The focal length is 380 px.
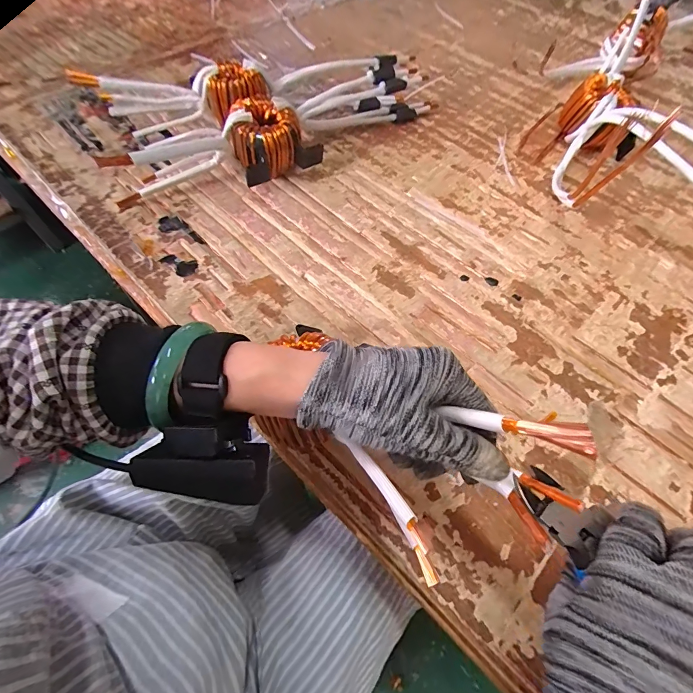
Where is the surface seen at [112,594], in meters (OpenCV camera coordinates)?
(-0.194, 0.204, 0.313)

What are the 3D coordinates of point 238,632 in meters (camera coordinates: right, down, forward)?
(-0.092, 0.243, 0.322)

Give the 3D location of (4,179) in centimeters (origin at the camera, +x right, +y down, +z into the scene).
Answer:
(-131.7, -64.2, 146.0)

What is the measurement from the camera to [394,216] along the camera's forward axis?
461 millimetres

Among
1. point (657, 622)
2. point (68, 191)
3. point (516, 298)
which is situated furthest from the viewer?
point (68, 191)

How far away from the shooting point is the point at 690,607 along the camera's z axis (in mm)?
153

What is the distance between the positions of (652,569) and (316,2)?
95.7 centimetres

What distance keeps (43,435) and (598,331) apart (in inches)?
18.15

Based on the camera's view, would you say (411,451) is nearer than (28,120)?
Yes

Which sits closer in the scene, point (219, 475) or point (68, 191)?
point (219, 475)

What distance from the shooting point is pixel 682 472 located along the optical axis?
0.320 meters

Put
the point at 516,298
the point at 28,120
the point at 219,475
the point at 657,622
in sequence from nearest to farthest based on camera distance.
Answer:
the point at 657,622 < the point at 219,475 < the point at 516,298 < the point at 28,120

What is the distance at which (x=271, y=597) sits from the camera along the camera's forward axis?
1.194 feet

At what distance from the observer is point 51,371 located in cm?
19.5

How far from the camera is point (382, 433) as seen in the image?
0.190 metres

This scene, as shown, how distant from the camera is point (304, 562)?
38.5cm

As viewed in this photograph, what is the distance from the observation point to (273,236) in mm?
439

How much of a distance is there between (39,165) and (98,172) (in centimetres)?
8.8

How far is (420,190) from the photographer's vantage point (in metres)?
0.484

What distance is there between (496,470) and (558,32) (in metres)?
0.901

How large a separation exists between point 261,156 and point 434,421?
383mm

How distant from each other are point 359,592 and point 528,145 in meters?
0.584

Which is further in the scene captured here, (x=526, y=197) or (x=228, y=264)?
(x=526, y=197)
